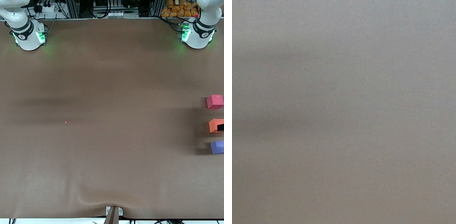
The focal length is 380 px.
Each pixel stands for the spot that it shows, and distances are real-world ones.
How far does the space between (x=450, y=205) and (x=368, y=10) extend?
14.88 inches

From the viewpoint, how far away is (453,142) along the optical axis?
660mm

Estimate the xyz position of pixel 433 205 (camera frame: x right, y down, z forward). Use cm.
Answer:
(16.2, 17.0, 69.4)

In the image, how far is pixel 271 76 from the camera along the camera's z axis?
61.5cm

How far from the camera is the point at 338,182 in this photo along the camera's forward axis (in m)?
0.674

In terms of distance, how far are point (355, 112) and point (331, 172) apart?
0.117 meters

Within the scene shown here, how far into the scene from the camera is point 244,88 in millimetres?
620

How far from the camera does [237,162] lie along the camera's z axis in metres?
0.656

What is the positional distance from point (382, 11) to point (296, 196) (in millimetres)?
352

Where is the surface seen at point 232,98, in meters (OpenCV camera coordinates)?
(-0.185, -0.022, 0.624)

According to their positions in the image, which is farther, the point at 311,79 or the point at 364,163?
the point at 364,163

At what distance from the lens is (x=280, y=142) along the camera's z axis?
64.9 centimetres

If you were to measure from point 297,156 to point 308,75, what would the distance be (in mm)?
145

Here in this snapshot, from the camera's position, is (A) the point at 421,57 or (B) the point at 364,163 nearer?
(A) the point at 421,57

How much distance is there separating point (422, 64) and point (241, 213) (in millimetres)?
414

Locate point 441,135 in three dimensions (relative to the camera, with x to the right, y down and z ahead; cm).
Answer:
(16.6, 3.9, 65.5)

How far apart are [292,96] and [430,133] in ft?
0.790

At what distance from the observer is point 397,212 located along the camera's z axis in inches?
27.39

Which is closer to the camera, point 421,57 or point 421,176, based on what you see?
point 421,57

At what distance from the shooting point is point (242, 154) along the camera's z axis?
0.653 m

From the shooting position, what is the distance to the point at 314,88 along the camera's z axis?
24.56 inches
